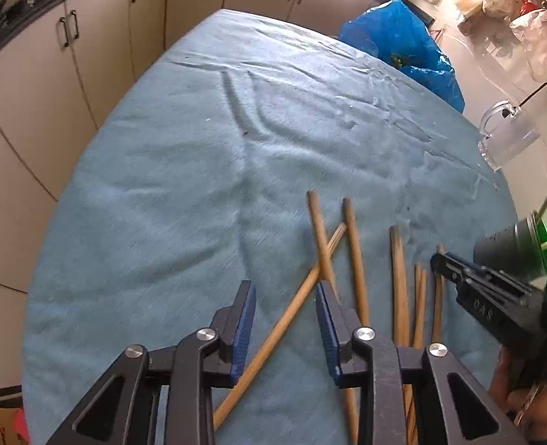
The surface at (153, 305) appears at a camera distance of 5 inches.
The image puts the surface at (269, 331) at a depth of 6 inches.
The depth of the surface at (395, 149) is 10 inches.
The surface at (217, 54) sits 10 inches from the camera.
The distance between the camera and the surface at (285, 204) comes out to 7 inches.
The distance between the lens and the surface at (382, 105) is 11 inches.
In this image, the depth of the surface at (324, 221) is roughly 7 inches.
